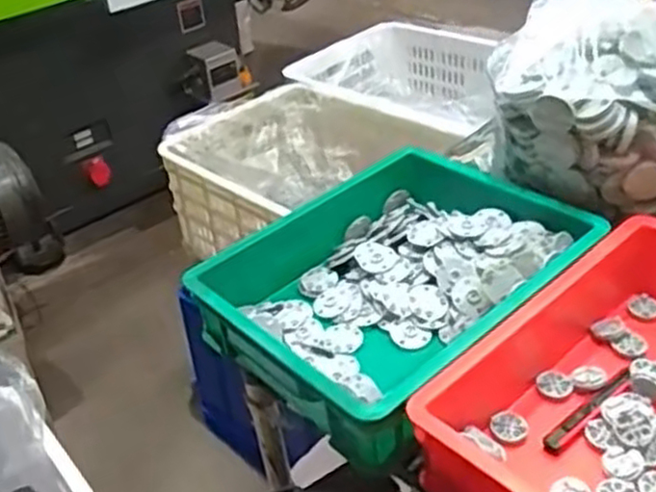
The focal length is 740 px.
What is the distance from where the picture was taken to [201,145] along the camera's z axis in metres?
1.35

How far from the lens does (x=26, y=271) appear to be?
7.307ft

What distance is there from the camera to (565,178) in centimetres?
77.2

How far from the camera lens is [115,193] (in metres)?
2.39

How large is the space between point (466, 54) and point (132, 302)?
1.15 meters

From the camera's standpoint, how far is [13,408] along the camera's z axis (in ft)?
2.86

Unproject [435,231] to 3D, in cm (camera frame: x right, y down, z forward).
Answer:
(11.6, -1.7, 80.4)

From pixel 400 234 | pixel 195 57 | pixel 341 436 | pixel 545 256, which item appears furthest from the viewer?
pixel 195 57

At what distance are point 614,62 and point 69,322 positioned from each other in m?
1.76

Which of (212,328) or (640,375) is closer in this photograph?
(640,375)

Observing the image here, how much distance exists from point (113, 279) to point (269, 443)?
58.23 inches

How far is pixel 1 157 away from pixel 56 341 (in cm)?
78.3

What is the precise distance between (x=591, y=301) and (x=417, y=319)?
17.4cm

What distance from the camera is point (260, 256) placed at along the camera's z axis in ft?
2.58

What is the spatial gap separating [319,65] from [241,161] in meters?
0.34

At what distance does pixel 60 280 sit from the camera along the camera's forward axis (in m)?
2.22

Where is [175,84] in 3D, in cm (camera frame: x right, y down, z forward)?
(-48.2, -51.2, 227.3)

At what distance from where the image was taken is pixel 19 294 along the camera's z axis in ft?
6.86

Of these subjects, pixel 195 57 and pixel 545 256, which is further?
pixel 195 57

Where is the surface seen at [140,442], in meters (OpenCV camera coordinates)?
(-0.431, 0.447, 1.709)

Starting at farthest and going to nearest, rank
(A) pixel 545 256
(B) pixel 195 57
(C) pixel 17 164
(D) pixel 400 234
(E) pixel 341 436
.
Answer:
(B) pixel 195 57 → (C) pixel 17 164 → (D) pixel 400 234 → (A) pixel 545 256 → (E) pixel 341 436

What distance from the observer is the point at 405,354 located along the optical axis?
725 mm

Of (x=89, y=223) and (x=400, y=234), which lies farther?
(x=89, y=223)
